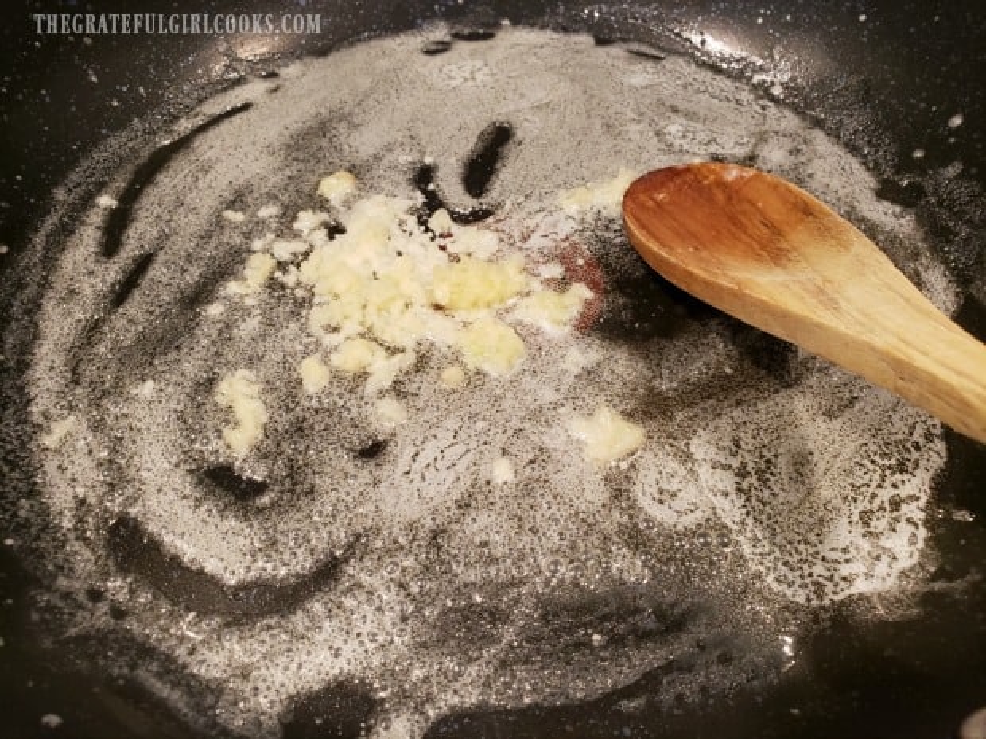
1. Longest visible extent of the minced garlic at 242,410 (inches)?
Approximately 0.7 in
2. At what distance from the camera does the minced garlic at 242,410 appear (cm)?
Approximately 25.0 cm
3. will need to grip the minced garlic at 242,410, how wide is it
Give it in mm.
Approximately 10 mm
